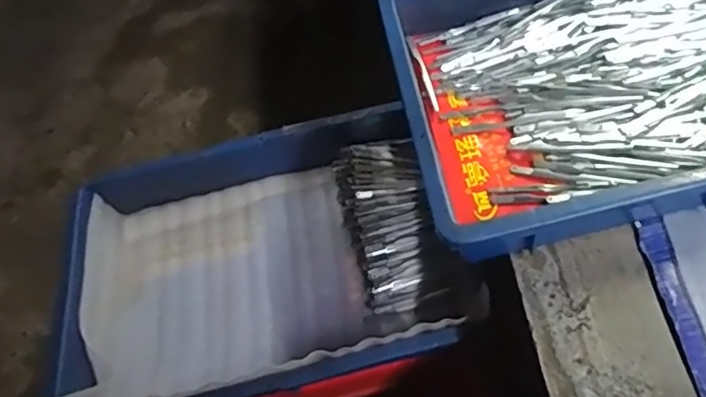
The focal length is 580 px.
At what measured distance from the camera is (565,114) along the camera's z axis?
499 millimetres

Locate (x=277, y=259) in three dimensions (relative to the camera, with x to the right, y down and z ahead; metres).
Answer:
(-0.081, 0.068, 0.689)

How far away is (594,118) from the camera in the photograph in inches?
19.22

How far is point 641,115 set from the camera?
0.471 m

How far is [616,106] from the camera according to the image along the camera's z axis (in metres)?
0.486

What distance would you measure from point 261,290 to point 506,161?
0.321 metres

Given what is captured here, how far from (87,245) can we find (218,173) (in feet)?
0.527

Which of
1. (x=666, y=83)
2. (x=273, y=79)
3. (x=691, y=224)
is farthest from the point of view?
(x=273, y=79)

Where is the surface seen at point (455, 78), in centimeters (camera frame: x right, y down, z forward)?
(9.9, -11.6, 55.3)

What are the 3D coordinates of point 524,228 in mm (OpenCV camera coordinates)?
(120, 21, 397)

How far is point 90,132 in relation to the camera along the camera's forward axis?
5.194ft

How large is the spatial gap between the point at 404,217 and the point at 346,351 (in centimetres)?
17.1

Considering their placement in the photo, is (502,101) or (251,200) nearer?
(502,101)

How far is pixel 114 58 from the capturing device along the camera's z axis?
68.82 inches

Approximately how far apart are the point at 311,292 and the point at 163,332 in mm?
167

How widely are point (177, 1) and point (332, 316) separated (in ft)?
4.753

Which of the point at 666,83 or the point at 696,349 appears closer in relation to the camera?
the point at 696,349

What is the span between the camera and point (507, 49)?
552 millimetres

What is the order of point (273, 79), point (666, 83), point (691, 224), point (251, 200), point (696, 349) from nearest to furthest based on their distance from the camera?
point (696, 349), point (691, 224), point (666, 83), point (251, 200), point (273, 79)

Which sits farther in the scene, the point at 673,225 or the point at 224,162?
the point at 224,162

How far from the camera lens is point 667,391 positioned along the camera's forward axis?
386mm

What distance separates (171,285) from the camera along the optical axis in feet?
2.368

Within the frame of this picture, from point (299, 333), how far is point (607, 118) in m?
0.381
